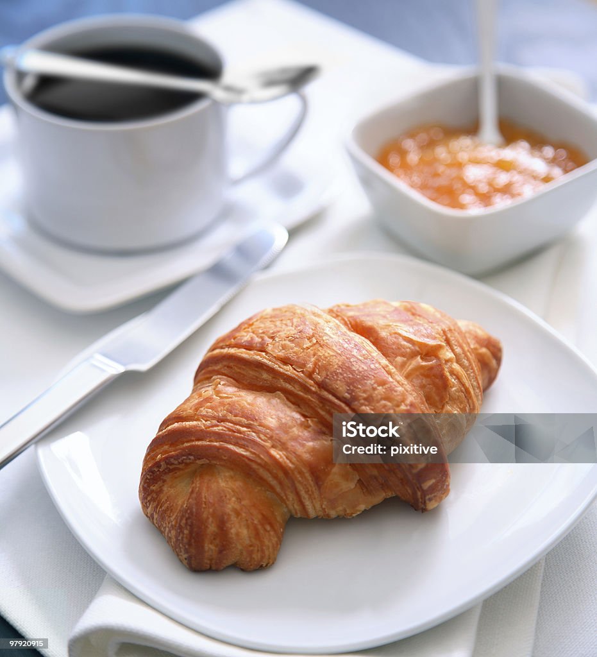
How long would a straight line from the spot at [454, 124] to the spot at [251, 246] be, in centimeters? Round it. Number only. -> 12
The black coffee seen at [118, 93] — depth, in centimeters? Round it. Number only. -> 50
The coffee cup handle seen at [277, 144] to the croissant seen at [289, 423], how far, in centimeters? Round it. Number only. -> 19
